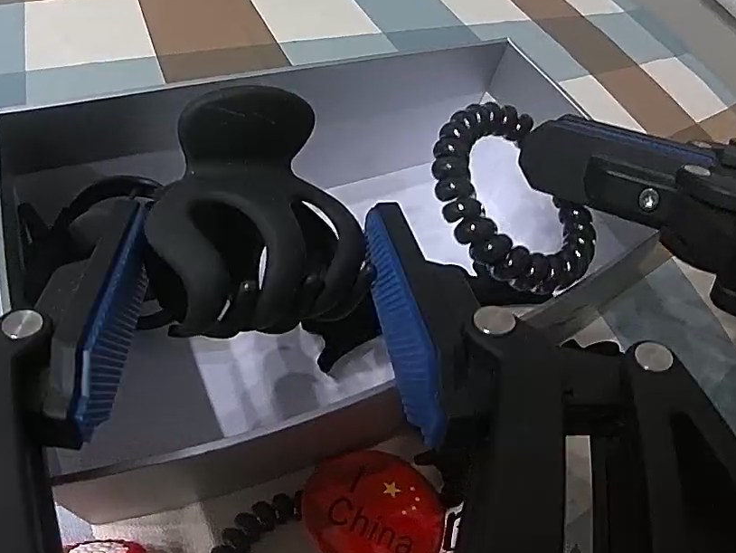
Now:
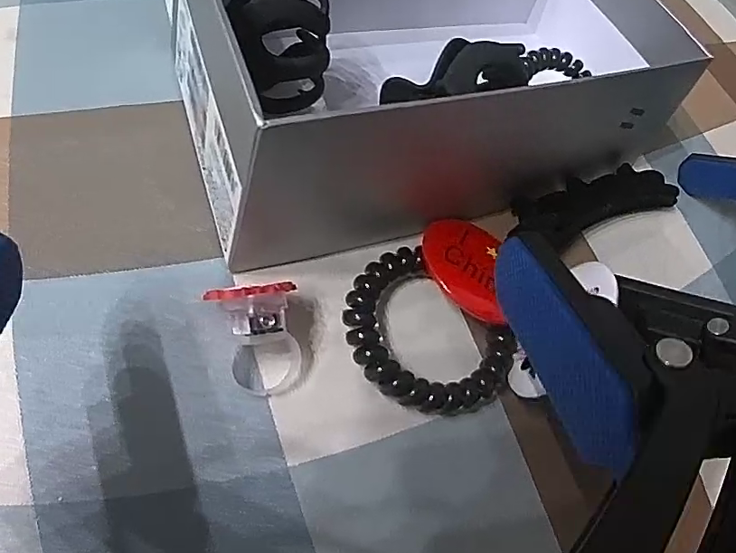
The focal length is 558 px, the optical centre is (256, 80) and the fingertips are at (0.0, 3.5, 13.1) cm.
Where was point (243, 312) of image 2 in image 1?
out of view
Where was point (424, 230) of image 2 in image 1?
[307, 475]
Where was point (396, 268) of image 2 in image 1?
[268, 522]
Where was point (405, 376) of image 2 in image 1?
out of view
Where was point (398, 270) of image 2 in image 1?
[270, 523]
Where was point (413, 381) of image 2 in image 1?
out of view
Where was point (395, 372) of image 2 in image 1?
out of view
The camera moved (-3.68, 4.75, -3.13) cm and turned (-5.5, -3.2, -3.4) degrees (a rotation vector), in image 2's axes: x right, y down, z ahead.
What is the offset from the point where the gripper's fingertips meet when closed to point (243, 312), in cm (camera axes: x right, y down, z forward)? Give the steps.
In image 1: out of view, so can't triangulate
Depth ≈ 12.8 cm
Right of the camera ≈ -0.3 cm
Down from the camera ≈ 5.7 cm
Offset = (right, down, depth) − fingertips = (-0.3, 5.7, 12.8) − (0.0, 3.5, 13.1) = (-0.3, 2.2, -0.3) cm
Would closing now pinch that exact spot? no
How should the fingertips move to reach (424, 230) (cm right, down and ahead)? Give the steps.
In image 1: (307, 475)
Lens distortion: too large to triangulate
Depth ≈ 16.2 cm
Right of the camera ≈ 5.2 cm
Down from the camera ≈ 4.6 cm
Offset = (right, down, depth) − fingertips = (5.2, 4.6, 16.2) − (0.0, 3.5, 13.1) = (5.2, 1.1, 3.1) cm
Would closing now pinch that exact spot? no
